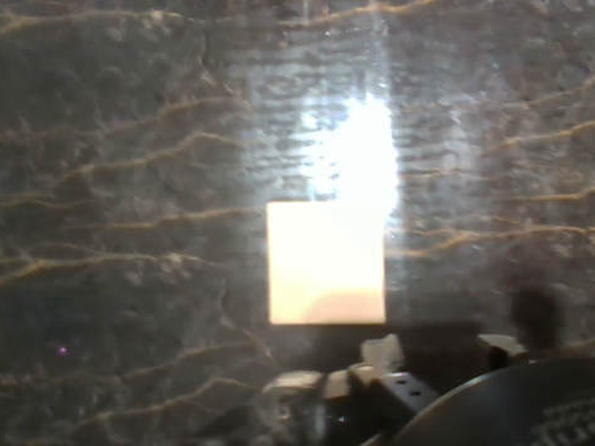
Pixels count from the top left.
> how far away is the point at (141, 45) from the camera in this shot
~35.3 centimetres
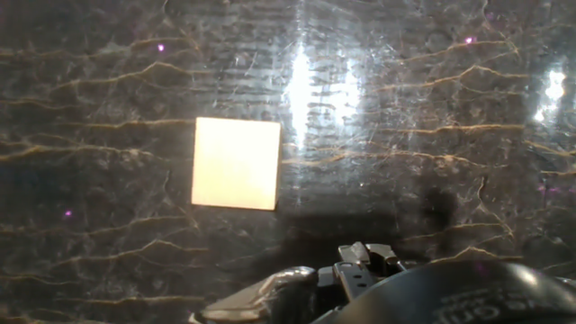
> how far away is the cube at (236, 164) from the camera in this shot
~27.7 centimetres
